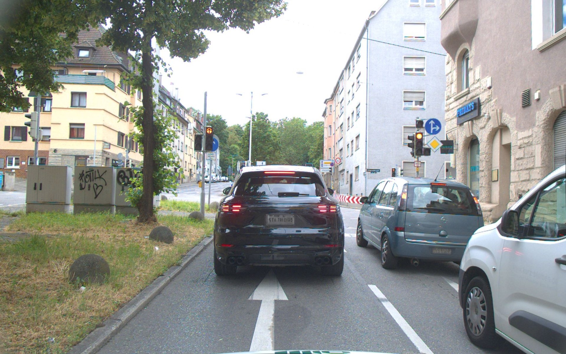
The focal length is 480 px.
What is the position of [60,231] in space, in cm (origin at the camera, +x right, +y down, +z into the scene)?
(-490, 117, 1027)

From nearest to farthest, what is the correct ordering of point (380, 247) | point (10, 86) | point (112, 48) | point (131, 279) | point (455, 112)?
point (131, 279) < point (380, 247) < point (112, 48) < point (10, 86) < point (455, 112)

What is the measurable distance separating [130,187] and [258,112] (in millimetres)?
51643

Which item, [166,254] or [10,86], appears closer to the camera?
[166,254]

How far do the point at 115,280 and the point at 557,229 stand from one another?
4.96m

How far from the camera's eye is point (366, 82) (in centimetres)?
3911

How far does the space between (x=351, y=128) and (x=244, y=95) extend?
1137 cm

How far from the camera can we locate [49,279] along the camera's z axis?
19.4 feet

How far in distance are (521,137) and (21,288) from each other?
1308 centimetres

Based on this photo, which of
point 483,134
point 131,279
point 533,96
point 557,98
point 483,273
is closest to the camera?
point 483,273

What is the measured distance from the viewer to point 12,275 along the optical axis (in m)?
5.68

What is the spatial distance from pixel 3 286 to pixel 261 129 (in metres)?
58.6

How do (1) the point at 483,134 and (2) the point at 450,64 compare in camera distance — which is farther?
(2) the point at 450,64

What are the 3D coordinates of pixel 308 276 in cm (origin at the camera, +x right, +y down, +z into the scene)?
(31, 145, 710)

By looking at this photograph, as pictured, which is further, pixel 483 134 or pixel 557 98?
pixel 483 134

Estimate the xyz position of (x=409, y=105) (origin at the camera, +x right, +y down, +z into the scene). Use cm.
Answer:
(1071, -576, 4184)

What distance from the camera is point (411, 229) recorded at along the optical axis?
796cm

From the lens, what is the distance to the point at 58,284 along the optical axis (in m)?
5.68

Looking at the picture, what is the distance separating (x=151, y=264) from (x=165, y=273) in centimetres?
69

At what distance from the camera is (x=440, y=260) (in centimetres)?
792

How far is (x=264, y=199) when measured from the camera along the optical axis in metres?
6.72

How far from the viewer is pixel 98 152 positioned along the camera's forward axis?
47.7 metres

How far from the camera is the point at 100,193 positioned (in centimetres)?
1396
